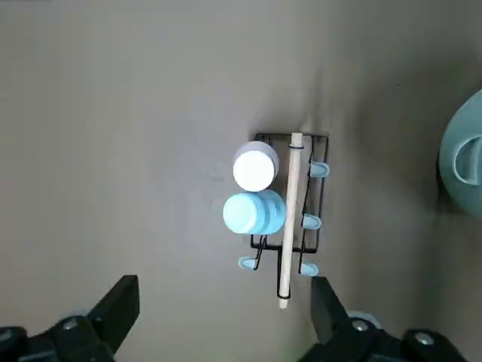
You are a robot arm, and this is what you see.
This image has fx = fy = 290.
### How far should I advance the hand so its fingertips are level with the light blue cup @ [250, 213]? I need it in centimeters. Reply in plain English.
The along-axis distance from the fingertips to the light blue cup @ [250, 213] works out to 25.0 cm.

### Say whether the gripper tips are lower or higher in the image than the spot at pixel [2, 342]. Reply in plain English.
In the image, the gripper tips appear higher than the spot at pixel [2, 342].

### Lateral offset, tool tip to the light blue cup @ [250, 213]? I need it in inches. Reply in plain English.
For the fingers to line up with the light blue cup @ [250, 213], the hand should shift 0.6 in to the right.

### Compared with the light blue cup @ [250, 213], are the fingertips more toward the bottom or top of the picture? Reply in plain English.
The fingertips are nearer the bottom of the picture than the light blue cup @ [250, 213].

